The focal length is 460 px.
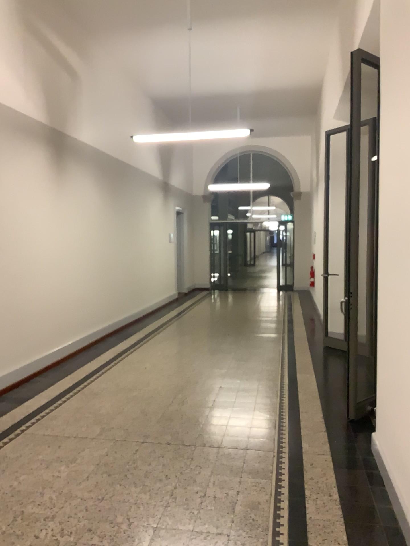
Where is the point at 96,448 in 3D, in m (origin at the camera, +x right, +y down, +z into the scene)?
(-0.80, 1.34, 3.38)

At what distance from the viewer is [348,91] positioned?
387 centimetres

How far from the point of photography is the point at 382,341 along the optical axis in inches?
121

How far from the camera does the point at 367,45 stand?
3832mm

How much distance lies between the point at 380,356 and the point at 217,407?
1.69 m

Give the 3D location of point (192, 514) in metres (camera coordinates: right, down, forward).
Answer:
(-0.07, 1.40, 2.58)

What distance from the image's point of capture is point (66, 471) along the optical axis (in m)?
3.04

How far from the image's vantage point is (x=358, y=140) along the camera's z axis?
3.75 meters

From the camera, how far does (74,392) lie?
15.0 ft

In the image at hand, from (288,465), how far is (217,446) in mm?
564

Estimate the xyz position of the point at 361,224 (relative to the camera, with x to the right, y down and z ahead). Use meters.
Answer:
(1.29, -0.36, 3.76)

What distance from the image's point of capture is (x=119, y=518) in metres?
2.55

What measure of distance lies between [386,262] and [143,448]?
2.19 m

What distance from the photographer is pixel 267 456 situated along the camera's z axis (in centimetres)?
324

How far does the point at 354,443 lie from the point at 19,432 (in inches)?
103

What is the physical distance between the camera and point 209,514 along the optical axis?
2.58m
